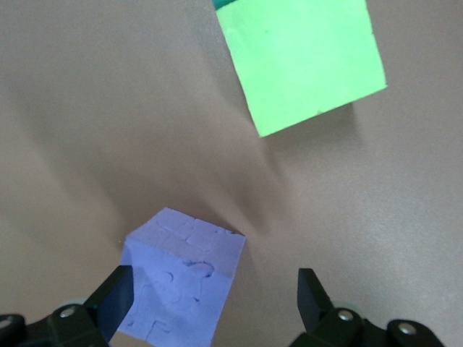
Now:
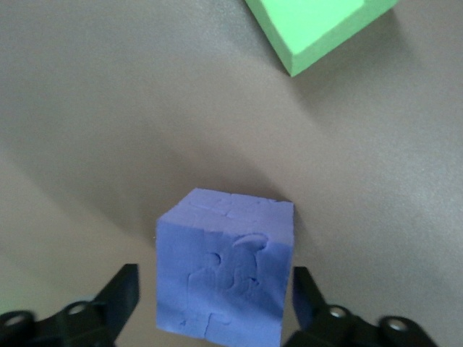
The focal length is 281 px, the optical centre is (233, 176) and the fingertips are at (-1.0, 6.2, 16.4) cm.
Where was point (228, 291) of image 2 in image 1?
[174, 306]
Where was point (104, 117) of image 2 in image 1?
[97, 128]
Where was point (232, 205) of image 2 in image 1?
[193, 231]
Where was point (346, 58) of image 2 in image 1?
[310, 130]
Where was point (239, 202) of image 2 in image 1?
[200, 228]
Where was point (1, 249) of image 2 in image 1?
out of view
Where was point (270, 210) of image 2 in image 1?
[224, 241]
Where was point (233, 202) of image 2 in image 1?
[194, 228]
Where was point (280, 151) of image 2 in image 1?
[242, 192]
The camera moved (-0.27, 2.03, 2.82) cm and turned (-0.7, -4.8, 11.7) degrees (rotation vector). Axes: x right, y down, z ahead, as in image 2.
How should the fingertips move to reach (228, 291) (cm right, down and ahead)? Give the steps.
Match in image 1: (174, 306)
Lens distortion: small
Corrected for the turn = (174, 306) rotated by (0.7, 4.8, -11.7) degrees = (225, 307)
Shift in y = 307 - 291 = 16 px
Pixels from centre = 307 - 176 = 131 px
Depth = (focal length * move down - pixels from centre * move ahead) / shift = (281 * 2.03 - 131 * 2.82) / 16 = (570.43 - 369.42) / 16 = 201.01 / 16 = 12.6 cm
Right of the camera = (x - centre x) * depth / focal length = (228 - 233) * 12.6 / 281 = -0.2 cm
Down from the camera = (y - centre y) * depth / focal length = (291 - 176) * 12.6 / 281 = 5.2 cm
From the fingertips = (right, down, depth) - fingertips = (-0.2, 5.2, 12.6) - (-1.0, 6.2, 16.4) = (0.8, -1.0, -3.8) cm
Between the fingers? maybe
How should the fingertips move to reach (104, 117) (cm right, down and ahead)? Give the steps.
Match in image 1: (97, 128)
Lens distortion: small
Corrected for the turn = (97, 128) rotated by (0.7, 4.8, -11.7) degrees = (118, 152)
Shift in y = 152 - 117 = 35 px
Pixels from centre = 152 - 176 = -24 px
Depth = (focal length * move down - pixels from centre * move ahead) / shift = (281 * 2.03 - (-24) * 2.82) / 35 = (570.43 - (-67.68)) / 35 = 638.11 / 35 = 18.2 cm
Right of the camera = (x - centre x) * depth / focal length = (104 - 233) * 18.2 / 281 = -8.4 cm
Down from the camera = (y - centre y) * depth / focal length = (117 - 176) * 18.2 / 281 = -3.8 cm
From the fingertips = (right, down, depth) - fingertips = (-8.4, -3.8, 18.2) - (-1.0, 6.2, 16.4) = (-7.4, -10.0, 1.8) cm
Between the fingers? no
